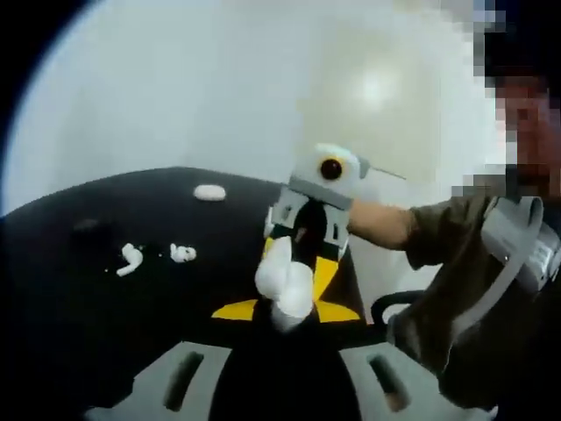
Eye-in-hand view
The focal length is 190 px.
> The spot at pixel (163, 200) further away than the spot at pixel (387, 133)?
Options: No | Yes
No
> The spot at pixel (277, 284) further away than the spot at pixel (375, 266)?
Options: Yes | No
No
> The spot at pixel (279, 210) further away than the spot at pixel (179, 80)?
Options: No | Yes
No
